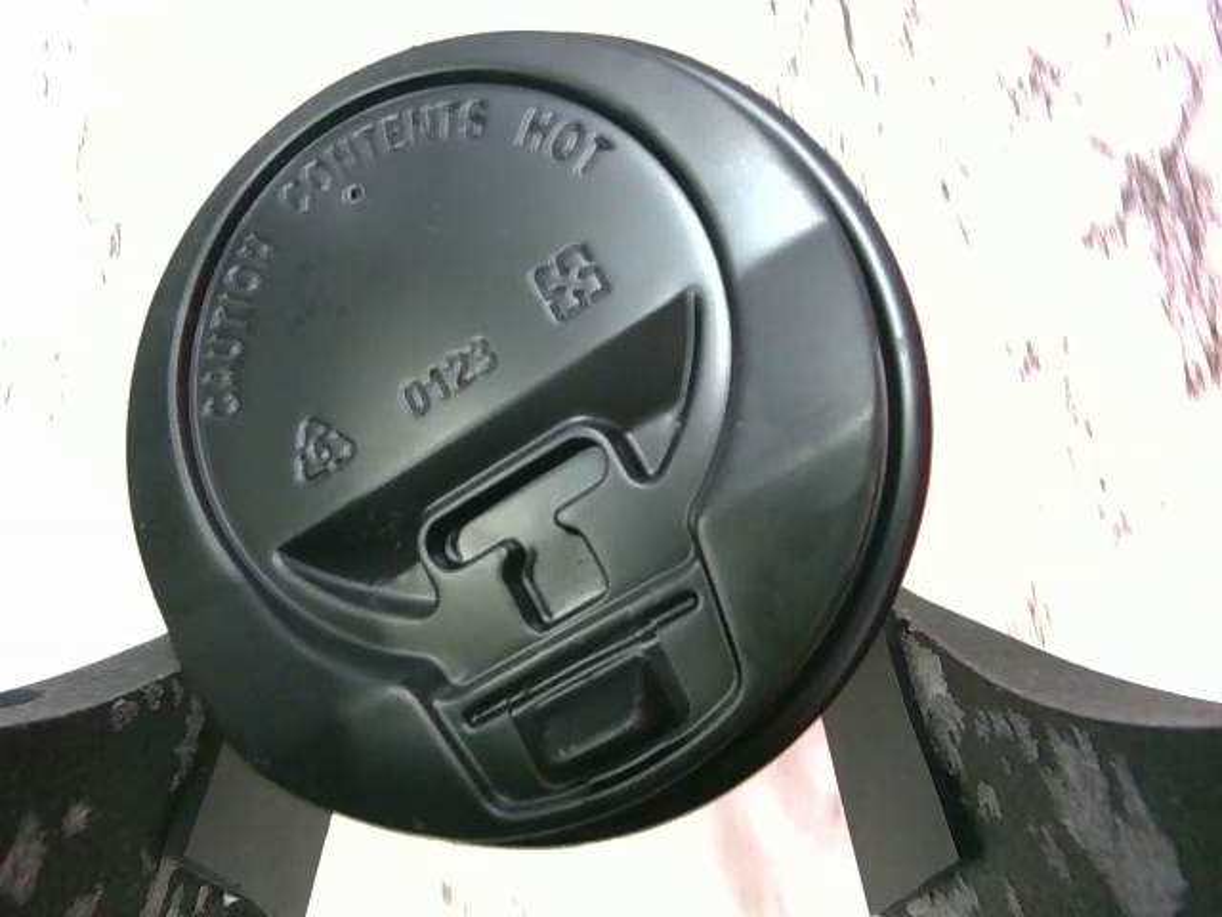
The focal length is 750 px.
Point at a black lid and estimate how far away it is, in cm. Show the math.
Location: (527, 438)
Edge pixels: (130, 437), (928, 437)
Apparent size = 928 - 130 = 798 px
Actual size ≈ 8.4 cm
Depth = focal length · actual size / apparent size = 750 · 8.4 / 798 = 7.9 cm
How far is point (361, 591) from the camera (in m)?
0.074
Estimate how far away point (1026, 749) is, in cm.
6.7
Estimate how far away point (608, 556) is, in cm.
6.9
